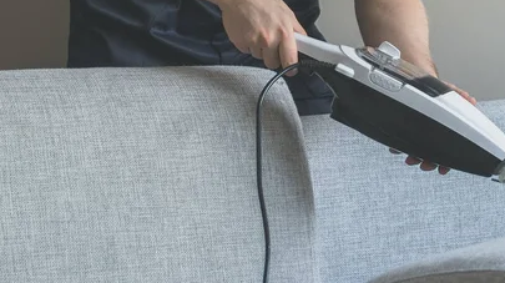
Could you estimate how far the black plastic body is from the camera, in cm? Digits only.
179
